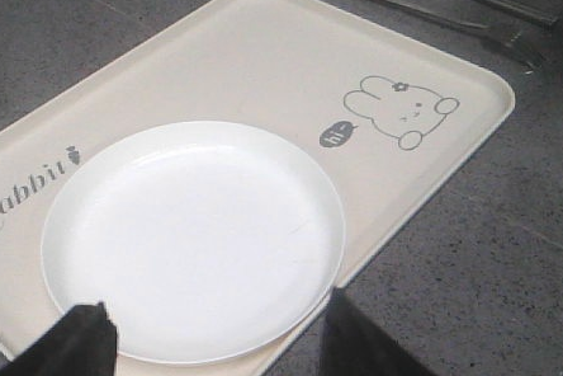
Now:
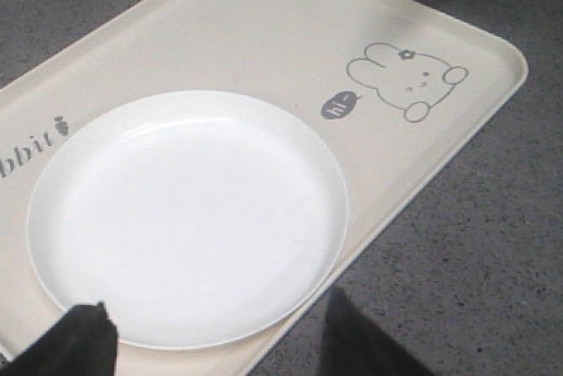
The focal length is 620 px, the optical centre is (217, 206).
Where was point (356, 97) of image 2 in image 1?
[353, 126]
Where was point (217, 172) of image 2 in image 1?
[221, 197]
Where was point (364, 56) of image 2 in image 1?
[360, 88]
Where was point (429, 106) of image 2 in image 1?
[421, 134]
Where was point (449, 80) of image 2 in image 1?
[441, 110]
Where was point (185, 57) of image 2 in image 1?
[191, 91]
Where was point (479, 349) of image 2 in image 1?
[472, 364]
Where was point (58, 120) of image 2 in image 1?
[71, 149]
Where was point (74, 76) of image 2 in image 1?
[85, 109]
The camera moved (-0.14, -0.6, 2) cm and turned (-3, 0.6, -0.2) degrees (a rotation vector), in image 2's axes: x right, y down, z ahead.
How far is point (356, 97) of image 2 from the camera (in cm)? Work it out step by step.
Same point in image 1: (353, 126)
Lens distortion: small
With the camera's turn undone = (353, 126) rotated by (3, -0.6, 0.2) degrees = (348, 93)
Parallax in x = 348 - 356 = -8 px, too small to triangulate
Depth ~ 42.9 cm
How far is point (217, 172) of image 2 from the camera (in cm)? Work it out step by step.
Same point in image 1: (221, 197)
Lens distortion: small
With the camera's turn undone = (221, 197) rotated by (3, -0.6, 0.2) degrees = (215, 164)
Parallax in y = 164 - 172 = -8 px, too small to triangulate
Depth ~ 39.2 cm
